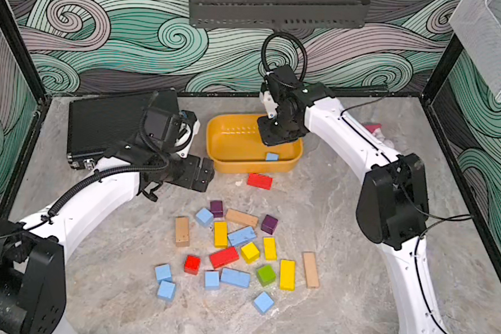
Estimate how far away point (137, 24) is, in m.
1.104
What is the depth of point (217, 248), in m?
0.924
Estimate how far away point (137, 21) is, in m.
1.091
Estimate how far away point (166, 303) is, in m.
0.848
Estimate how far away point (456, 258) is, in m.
0.913
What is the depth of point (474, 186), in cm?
107.2
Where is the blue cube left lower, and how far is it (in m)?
(166, 290), 0.840 m
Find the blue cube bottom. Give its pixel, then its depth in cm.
(263, 303), 82.4 cm
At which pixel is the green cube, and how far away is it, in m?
(266, 275), 0.871 m
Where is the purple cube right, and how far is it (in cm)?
(269, 223), 94.7 cm
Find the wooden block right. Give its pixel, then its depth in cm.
(311, 264), 89.1 cm
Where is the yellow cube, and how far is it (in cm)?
(251, 253), 89.6 cm
